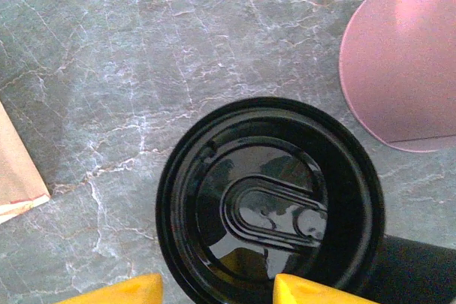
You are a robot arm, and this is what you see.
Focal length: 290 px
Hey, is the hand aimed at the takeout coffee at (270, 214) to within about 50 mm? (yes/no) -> yes
